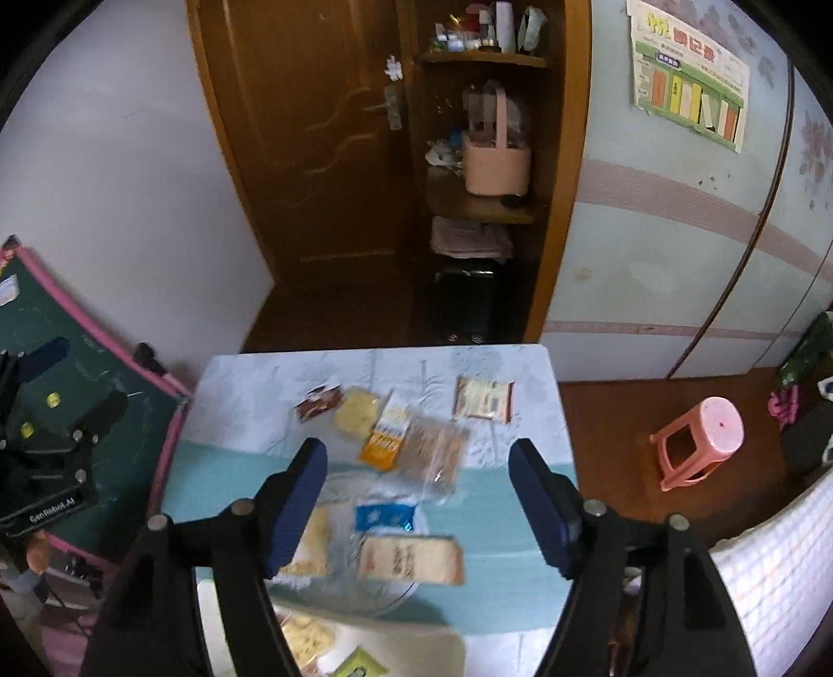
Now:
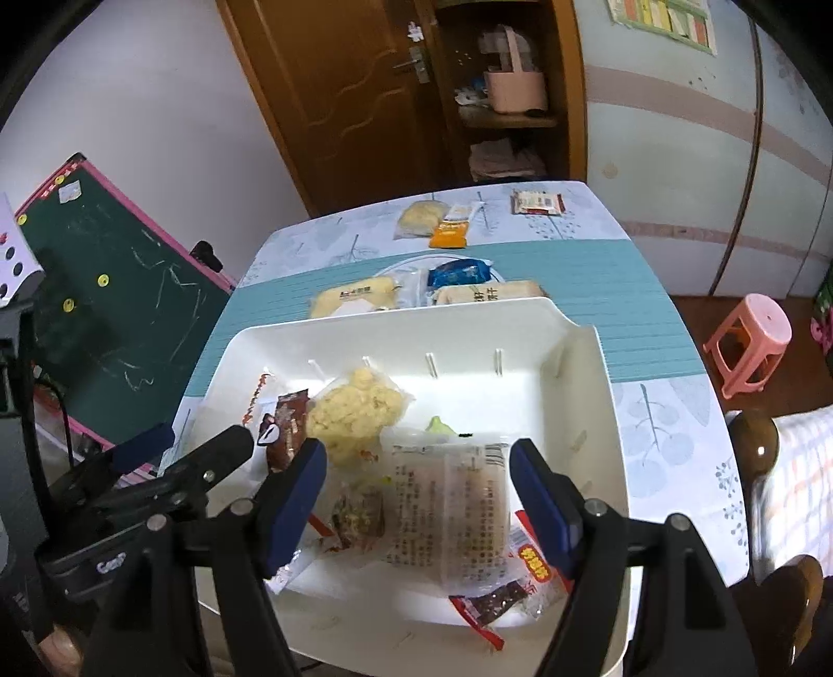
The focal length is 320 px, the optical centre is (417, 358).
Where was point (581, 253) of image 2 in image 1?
[511, 490]
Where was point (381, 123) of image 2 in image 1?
[344, 171]
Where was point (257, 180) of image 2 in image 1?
[210, 227]
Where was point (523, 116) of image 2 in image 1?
[498, 203]
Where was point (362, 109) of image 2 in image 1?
[325, 153]
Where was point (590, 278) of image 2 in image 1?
[509, 527]
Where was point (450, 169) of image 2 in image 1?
[417, 226]
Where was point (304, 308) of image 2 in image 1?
hidden
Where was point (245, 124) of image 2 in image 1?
[201, 161]
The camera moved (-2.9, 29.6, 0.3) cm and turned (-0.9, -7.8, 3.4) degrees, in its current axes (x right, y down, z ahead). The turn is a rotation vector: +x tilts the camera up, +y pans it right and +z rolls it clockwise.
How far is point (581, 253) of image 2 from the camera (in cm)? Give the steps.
Same point in image 1: (511, 490)
Lens distortion: too large to triangulate
Depth ≈ 36.2 cm
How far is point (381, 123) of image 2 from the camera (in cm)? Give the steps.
Same point in image 1: (344, 171)
Lens distortion: too large to triangulate
Depth ≈ 119.5 cm
